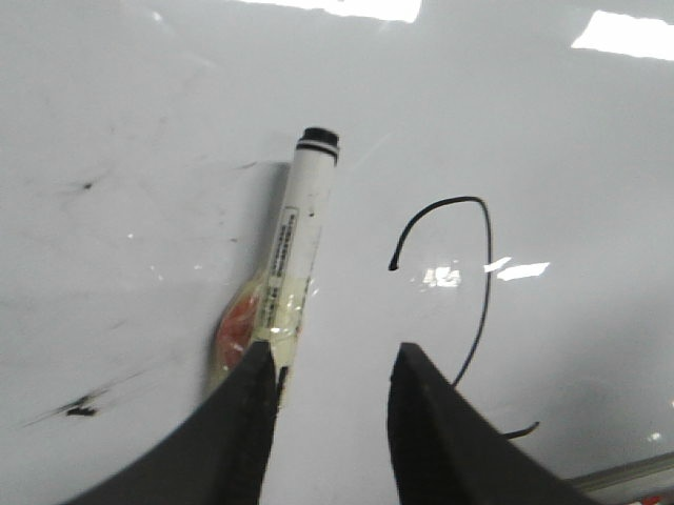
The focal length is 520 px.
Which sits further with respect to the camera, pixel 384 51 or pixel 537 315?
pixel 537 315

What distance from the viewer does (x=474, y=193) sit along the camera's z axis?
22.8cm

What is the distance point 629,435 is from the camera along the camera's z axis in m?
0.267

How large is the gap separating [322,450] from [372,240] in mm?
82

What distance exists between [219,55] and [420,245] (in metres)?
0.107

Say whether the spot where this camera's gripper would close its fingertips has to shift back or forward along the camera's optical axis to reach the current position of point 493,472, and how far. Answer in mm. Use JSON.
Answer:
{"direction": "back", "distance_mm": 48}

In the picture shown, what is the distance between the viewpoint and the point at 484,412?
229mm

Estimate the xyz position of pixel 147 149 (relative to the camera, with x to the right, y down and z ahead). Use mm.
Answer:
(-63, -27, 172)

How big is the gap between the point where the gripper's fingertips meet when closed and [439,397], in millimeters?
33

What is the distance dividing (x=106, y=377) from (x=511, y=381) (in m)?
0.168

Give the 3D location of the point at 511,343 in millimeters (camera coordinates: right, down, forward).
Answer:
(78, 51, 236)

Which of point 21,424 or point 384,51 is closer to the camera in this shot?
point 21,424

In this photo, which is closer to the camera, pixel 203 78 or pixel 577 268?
pixel 203 78

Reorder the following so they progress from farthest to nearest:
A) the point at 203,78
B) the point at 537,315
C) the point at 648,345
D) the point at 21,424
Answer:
the point at 648,345
the point at 537,315
the point at 203,78
the point at 21,424

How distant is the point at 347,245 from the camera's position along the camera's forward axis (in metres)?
0.202

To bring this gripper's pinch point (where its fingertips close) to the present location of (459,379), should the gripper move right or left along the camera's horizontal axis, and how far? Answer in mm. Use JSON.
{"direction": "right", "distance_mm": 53}

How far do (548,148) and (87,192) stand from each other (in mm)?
197

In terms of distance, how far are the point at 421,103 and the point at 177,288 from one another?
0.402 feet

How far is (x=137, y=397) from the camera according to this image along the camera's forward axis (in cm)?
17.0

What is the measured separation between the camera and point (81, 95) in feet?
0.538

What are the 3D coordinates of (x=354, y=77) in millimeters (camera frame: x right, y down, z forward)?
(7, -61, 205)

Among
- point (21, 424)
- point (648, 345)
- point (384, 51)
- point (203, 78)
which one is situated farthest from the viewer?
point (648, 345)

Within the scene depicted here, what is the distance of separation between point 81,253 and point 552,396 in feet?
0.689

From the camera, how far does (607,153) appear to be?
0.861ft

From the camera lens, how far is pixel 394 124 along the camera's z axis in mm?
212

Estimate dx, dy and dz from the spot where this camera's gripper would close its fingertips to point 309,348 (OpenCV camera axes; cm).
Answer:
(-1.0, 1.1, 7.9)

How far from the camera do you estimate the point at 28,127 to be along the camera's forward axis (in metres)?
0.158
